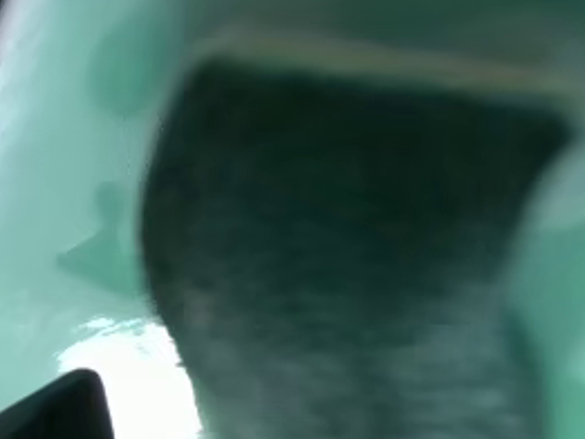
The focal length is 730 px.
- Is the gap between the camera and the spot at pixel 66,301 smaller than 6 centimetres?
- nope
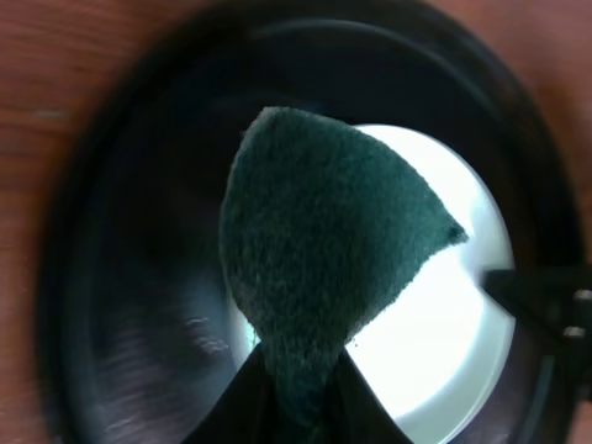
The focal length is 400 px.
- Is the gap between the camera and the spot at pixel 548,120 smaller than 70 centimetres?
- yep
